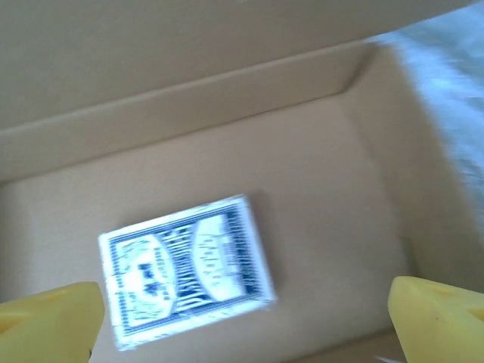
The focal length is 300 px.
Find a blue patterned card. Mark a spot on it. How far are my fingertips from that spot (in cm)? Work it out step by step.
Where the fingertips would meet: pixel (246, 293), depth ≈ 9.3 cm
Blue patterned card: pixel (190, 268), depth ≈ 16.9 cm
Ahead = object depth − fingertip depth = 16.9 − 9.3 = 7.6 cm
Right of the fingertips ≈ -3.1 cm
Down from the fingertips ≈ 1.4 cm
Distance = √(ahead² + right² + down²) = √(7.6² + (-3.1)² + 1.4²) = 8.3 cm
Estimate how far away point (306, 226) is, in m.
0.20
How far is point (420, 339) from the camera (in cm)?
7.9
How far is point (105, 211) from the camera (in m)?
0.20
